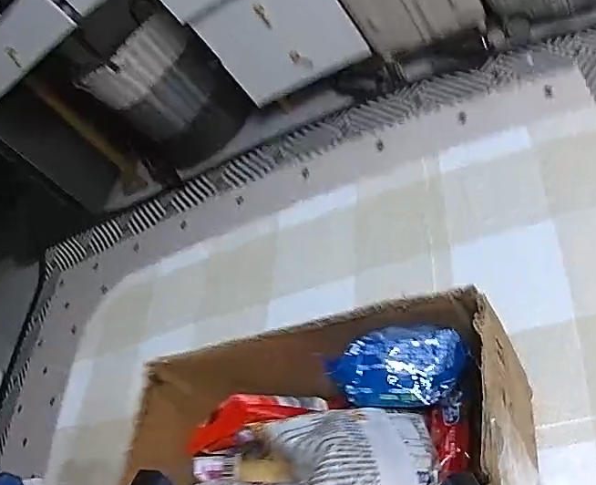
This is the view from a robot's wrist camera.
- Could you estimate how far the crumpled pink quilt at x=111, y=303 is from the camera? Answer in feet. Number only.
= Not in frame
- Locate a blue packet and estimate the distance from the camera (feet).
= x=398, y=363, 0.7 feet
